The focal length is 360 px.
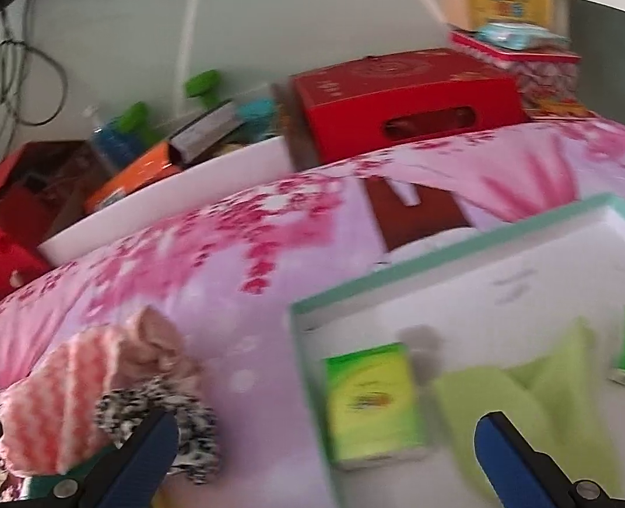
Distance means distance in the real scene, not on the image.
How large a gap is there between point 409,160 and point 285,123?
196mm

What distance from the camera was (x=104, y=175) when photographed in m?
0.68

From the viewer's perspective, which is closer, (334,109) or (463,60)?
(334,109)

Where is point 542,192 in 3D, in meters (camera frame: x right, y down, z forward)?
(0.219, -0.068, 0.292)

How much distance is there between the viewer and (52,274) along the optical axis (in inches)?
17.18

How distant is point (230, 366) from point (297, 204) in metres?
0.19

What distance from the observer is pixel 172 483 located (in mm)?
183

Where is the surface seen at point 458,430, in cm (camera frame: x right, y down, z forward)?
(7.9, 9.2, 16.4)

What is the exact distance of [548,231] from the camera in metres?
0.24

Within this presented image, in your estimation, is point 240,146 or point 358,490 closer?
point 358,490

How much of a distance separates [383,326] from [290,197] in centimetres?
19.6

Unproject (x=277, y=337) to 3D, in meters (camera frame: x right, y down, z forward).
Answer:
(-0.025, 0.060, 0.253)

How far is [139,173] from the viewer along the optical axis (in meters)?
0.44

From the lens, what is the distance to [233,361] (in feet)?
0.81

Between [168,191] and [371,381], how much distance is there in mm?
368

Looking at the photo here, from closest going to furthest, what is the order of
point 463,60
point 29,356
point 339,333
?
1. point 339,333
2. point 29,356
3. point 463,60

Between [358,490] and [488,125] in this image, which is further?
[488,125]

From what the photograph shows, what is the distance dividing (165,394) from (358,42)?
0.70 m

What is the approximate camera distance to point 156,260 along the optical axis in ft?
1.19

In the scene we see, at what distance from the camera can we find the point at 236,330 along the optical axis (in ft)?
0.87

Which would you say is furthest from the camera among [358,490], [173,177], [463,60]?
[463,60]

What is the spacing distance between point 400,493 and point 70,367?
0.22 m

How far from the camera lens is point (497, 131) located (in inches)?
15.46
